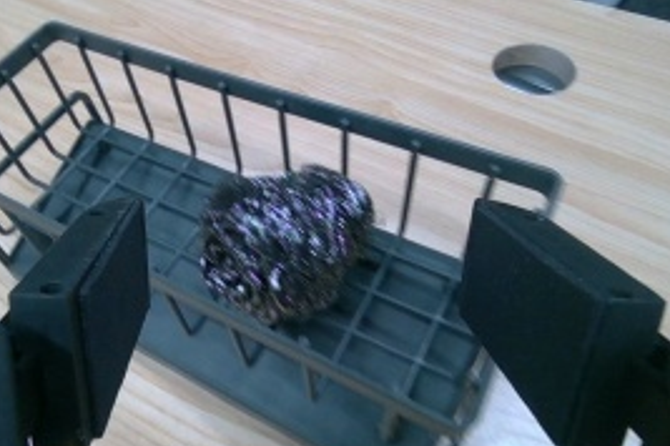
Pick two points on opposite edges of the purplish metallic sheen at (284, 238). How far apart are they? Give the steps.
Actual span ≈ 5.3 cm
Endpoints: (211, 200), (347, 272)
Apparent span = √((347 - 211)² + (272 - 200)²) = 154 px
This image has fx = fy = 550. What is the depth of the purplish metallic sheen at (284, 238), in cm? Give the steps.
Distance = focal length · actual span / apparent span = 550 · 5.3 / 154 = 18.9 cm
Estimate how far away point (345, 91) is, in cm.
35.6
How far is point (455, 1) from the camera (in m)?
0.40
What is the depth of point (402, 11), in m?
0.40
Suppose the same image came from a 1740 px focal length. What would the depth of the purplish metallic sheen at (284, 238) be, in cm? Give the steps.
Distance = focal length · actual span / apparent span = 1740 · 5.3 / 154 = 59.9 cm
